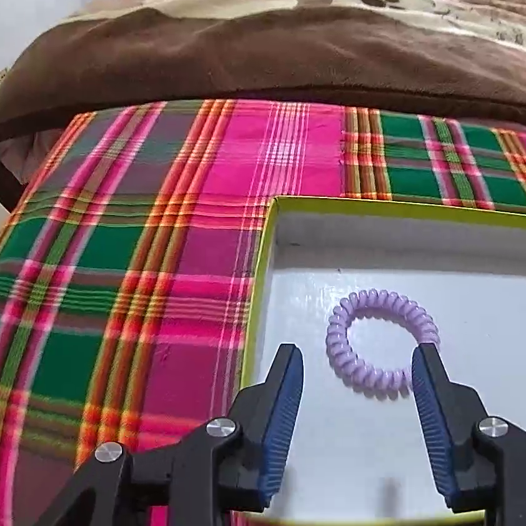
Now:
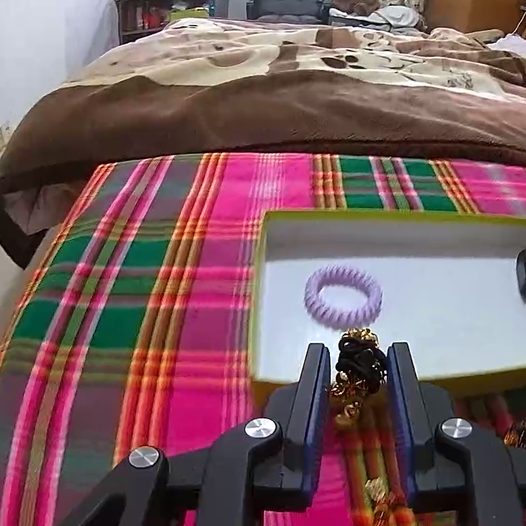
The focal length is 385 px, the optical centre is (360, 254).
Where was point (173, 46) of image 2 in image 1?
out of view
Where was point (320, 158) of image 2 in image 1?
[355, 114]
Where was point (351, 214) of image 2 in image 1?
[394, 207]
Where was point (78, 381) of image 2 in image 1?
[20, 441]
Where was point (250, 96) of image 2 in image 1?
[272, 33]
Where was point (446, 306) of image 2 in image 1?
[521, 356]
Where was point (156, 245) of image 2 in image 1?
[125, 234]
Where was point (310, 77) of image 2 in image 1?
[343, 14]
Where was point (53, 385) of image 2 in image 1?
out of view
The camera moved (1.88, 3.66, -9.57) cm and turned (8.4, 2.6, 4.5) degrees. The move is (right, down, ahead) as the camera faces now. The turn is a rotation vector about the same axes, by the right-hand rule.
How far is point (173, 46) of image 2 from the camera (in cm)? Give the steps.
In image 1: out of view, so can't triangulate
Depth by eye ≈ 89.3 cm
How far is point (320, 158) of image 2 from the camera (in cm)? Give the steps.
In image 1: (355, 114)
Lens distortion: too large to triangulate
Depth by eye ≈ 43.0 cm
